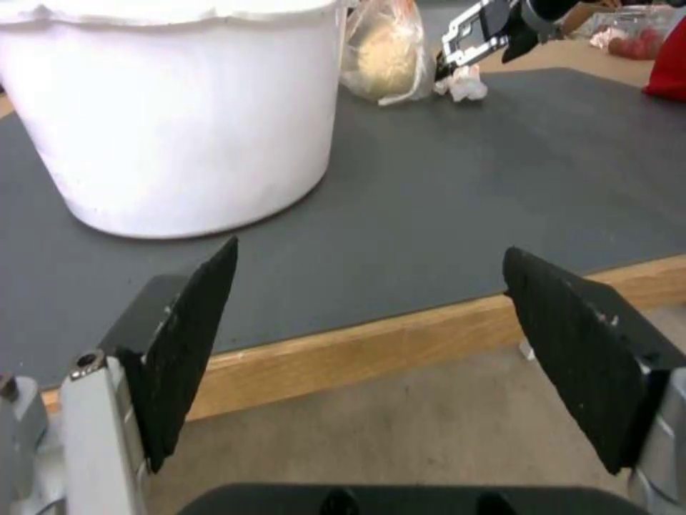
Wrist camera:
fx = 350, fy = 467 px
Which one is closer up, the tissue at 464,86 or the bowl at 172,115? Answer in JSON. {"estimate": "bowl"}
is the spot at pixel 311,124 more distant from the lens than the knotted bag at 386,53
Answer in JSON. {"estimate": false}
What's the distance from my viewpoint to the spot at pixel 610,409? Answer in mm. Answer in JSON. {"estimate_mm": 80}
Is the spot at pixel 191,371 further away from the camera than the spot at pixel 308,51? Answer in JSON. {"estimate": false}
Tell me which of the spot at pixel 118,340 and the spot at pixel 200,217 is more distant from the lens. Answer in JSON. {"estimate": "spot at pixel 200,217"}
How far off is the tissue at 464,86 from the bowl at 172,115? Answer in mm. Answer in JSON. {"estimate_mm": 351}
